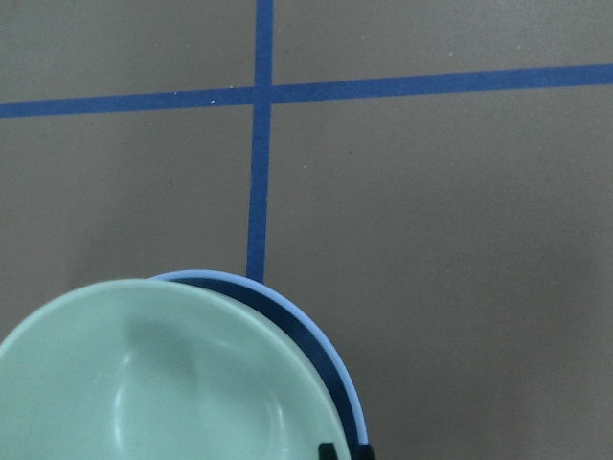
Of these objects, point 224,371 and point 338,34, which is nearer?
point 224,371

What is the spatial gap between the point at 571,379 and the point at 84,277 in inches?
10.12

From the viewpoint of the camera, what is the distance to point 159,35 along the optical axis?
0.855 feet

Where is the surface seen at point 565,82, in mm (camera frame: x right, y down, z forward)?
(125, -70, 213)

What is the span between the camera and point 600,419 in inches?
7.71

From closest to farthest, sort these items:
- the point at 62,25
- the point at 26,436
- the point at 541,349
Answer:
the point at 26,436 → the point at 541,349 → the point at 62,25

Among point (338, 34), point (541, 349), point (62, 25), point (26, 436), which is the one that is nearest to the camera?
point (26, 436)

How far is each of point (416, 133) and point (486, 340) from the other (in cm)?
10.7

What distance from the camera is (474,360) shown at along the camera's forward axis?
20.9 centimetres

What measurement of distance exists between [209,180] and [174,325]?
88mm

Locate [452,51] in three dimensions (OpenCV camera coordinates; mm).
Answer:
(75, -91, 226)

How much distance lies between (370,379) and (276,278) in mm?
69

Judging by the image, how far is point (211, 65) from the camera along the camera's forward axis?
0.252 meters

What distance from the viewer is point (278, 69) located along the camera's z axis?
243mm

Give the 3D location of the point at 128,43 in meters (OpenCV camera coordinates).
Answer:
(-0.107, -0.111, 0.264)

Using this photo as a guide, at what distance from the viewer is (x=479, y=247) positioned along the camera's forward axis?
213 millimetres

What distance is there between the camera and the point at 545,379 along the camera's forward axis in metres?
0.202

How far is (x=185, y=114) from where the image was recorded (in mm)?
252

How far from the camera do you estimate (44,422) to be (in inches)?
7.36

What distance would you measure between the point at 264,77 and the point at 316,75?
29 millimetres

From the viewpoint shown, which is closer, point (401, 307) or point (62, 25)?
point (401, 307)

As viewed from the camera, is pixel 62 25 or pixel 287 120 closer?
pixel 287 120

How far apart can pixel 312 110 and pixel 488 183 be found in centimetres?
9.7
